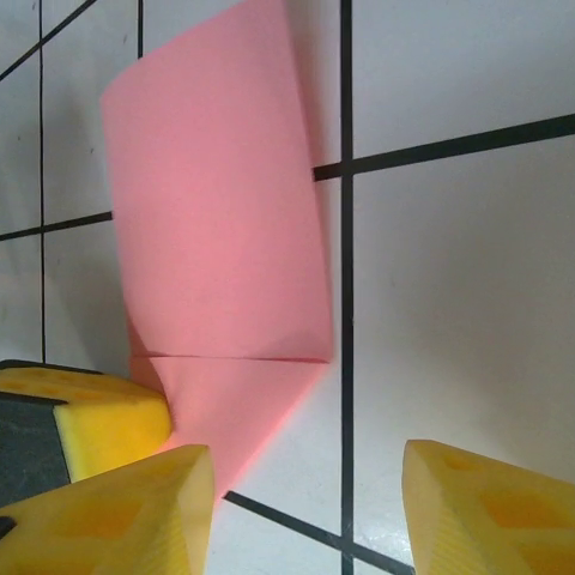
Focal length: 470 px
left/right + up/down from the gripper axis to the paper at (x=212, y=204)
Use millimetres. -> left: 30, up: 28
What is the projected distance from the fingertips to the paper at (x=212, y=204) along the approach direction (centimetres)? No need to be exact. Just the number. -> 9
